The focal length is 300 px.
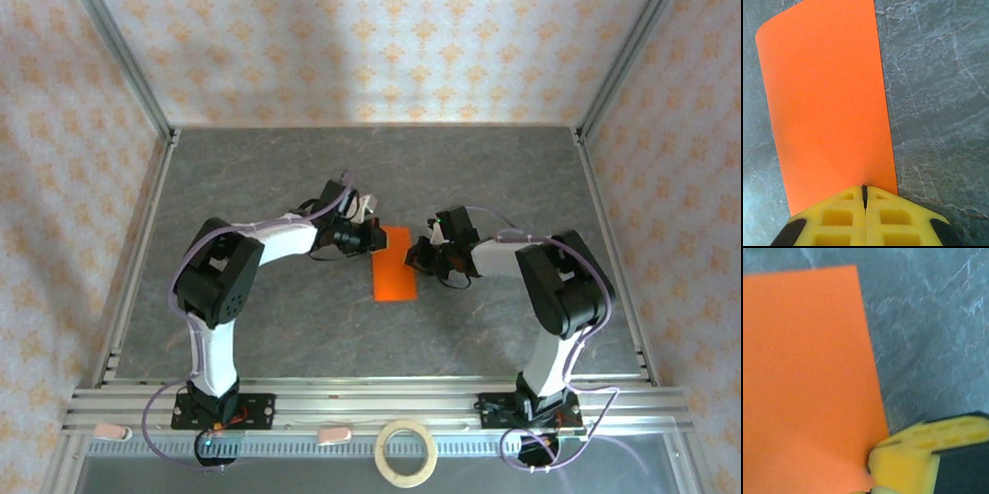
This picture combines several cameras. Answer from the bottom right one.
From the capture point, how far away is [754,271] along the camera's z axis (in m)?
0.109

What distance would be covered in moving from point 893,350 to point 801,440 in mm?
70

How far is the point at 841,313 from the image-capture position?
13.7 cm

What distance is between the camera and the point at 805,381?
0.125m

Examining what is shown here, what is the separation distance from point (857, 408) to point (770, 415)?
0.149ft

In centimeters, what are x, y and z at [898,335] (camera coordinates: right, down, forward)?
(1.8, -2.0, 16.6)

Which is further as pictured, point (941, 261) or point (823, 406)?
point (941, 261)

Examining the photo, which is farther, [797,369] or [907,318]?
[907,318]

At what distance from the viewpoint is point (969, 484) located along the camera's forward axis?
0.123 metres

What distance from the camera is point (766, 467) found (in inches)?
4.48

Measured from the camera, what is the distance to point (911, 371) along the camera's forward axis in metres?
0.175

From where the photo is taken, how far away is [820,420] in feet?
0.429

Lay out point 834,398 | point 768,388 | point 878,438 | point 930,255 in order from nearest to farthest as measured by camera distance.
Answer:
1. point 768,388
2. point 834,398
3. point 878,438
4. point 930,255

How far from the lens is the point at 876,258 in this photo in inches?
5.97

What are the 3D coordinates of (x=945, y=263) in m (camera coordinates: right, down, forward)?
(0.051, -0.069, 0.195)

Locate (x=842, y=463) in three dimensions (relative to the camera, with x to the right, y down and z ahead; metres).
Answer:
(-0.011, 0.045, 0.141)

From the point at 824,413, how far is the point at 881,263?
8.0 cm

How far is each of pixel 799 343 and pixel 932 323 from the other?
0.096 m

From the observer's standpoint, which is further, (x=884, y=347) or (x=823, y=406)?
(x=884, y=347)

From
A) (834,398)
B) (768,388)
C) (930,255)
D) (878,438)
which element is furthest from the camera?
(930,255)

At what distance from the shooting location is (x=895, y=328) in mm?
163

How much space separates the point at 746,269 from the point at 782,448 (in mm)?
68

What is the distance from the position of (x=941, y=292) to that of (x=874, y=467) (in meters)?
0.117
